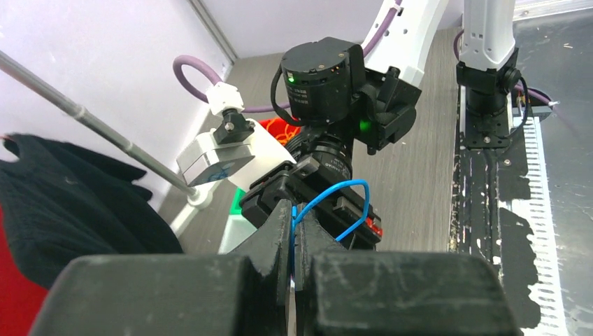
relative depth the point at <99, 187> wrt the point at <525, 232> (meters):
0.12
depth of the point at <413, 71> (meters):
0.30
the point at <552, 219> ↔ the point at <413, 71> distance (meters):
0.36
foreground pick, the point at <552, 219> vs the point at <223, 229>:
point at <552, 219>
